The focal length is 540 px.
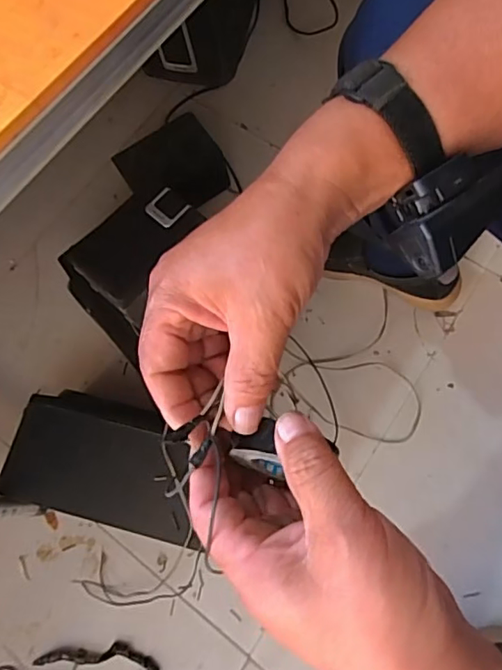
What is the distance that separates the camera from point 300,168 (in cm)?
24.7

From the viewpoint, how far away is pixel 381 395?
0.754 metres

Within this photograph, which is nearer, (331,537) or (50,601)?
(331,537)

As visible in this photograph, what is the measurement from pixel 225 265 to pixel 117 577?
604mm

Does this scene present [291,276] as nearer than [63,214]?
Yes

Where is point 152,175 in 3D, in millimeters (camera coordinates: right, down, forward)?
(-145, -238, 776)

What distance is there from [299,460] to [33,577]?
2.032ft

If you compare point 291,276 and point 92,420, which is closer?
point 291,276

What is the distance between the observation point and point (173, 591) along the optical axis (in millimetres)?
693

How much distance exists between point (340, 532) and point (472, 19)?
245 mm

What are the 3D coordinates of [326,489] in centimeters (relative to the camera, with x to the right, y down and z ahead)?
(3.3, 6.4, 23.7)

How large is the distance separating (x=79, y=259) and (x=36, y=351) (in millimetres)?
238

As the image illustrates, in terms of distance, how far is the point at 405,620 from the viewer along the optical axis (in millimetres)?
219

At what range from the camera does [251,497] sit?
0.301 m

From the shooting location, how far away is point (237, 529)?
26.1cm

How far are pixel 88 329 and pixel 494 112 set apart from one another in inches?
26.62

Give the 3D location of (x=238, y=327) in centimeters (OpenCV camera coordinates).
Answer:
(-0.5, -0.5, 25.4)

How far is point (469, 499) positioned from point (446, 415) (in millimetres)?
107

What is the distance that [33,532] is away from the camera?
2.445ft

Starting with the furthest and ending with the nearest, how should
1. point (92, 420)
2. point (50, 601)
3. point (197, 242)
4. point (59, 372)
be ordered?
point (59, 372) → point (50, 601) → point (92, 420) → point (197, 242)

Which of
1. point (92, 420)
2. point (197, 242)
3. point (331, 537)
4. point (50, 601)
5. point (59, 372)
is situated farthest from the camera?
point (59, 372)

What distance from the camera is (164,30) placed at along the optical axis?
0.340 meters

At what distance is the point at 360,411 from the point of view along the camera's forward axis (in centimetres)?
75.1
